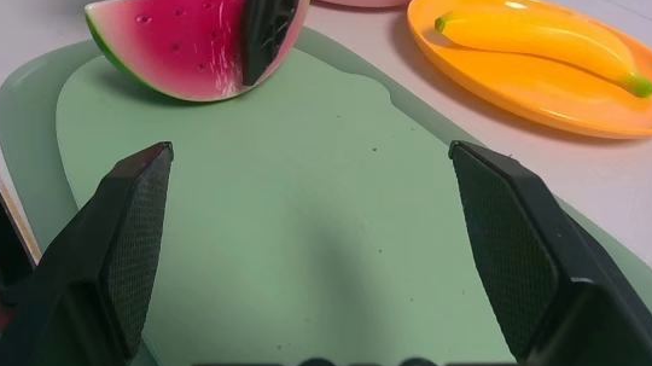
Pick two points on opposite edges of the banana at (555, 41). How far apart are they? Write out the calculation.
Real size ~ 12.9 cm
Endpoints: (450, 12), (634, 64)
Apparent size = sqrt((634 - 450)**2 + (64 - 12)**2) = 191 px
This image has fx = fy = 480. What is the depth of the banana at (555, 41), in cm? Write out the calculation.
Depth = focal length * real size / apparent size = 480 * 12.9 / 191 = 32.4 cm
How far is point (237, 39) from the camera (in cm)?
26.2
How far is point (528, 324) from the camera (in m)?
0.086
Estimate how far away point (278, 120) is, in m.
0.260
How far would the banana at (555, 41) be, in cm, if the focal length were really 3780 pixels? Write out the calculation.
Depth = focal length * real size / apparent size = 3780 * 12.9 / 191 = 255.3 cm
